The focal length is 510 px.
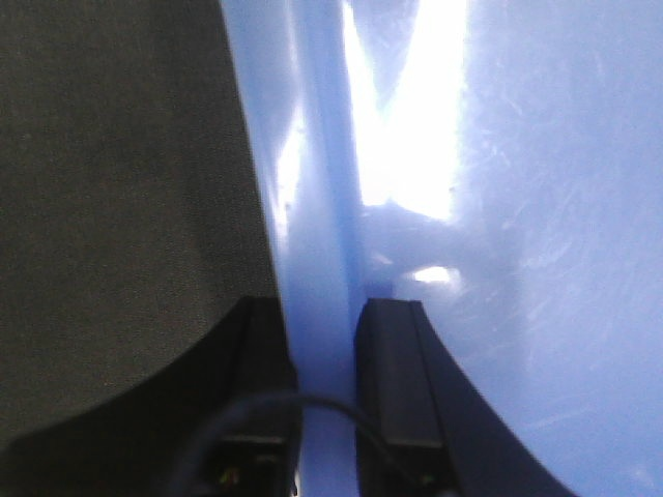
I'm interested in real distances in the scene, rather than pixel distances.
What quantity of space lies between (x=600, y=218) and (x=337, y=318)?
7.6 cm

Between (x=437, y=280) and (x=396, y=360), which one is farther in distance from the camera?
(x=437, y=280)

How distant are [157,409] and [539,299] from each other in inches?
4.18

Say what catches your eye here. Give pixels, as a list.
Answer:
- thin dark cable [336,406]

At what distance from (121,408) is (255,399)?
0.060ft

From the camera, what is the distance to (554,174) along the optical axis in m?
0.128

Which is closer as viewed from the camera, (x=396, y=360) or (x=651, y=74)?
(x=396, y=360)

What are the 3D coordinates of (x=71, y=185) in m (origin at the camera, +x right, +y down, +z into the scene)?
(-0.112, -0.018, 0.234)

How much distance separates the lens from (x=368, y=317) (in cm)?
10.4

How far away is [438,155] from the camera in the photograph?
12.7 cm

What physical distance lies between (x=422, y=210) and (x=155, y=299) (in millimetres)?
157

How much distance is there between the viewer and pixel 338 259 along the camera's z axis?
11.7 cm

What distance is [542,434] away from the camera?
14.8 cm

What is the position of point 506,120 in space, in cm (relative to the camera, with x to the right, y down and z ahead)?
(4.5, -2.5, 12.4)

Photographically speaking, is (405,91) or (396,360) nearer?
(396,360)

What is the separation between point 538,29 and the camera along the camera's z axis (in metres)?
0.118

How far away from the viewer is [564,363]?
14.2cm

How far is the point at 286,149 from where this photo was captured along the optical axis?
0.344 feet
